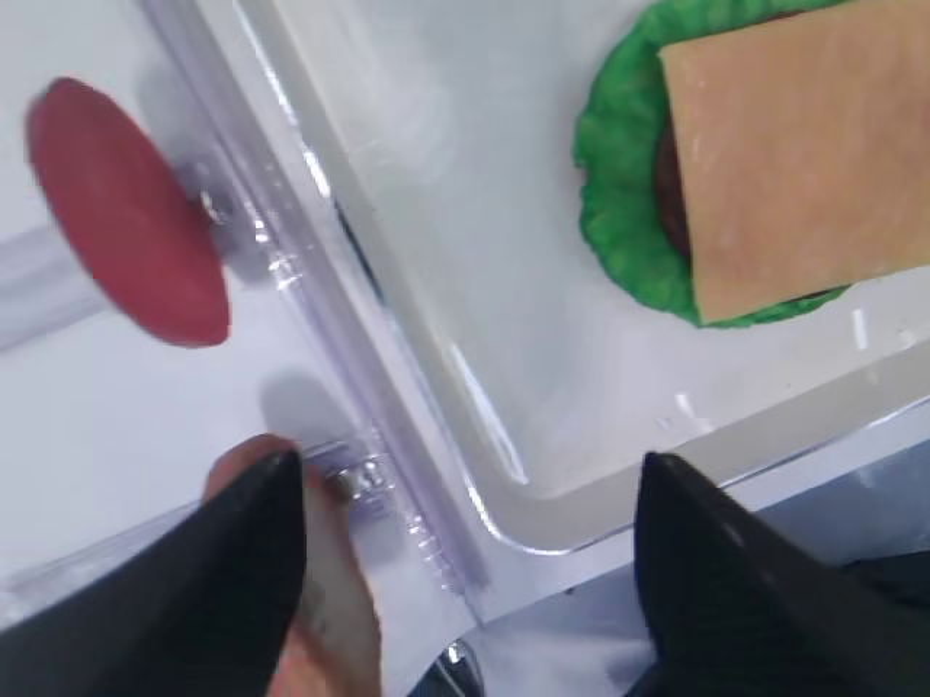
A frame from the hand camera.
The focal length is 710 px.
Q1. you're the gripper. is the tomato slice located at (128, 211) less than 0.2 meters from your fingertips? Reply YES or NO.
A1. YES.

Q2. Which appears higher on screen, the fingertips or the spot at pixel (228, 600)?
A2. The fingertips.

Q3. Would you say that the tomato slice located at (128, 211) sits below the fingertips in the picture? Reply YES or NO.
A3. NO.

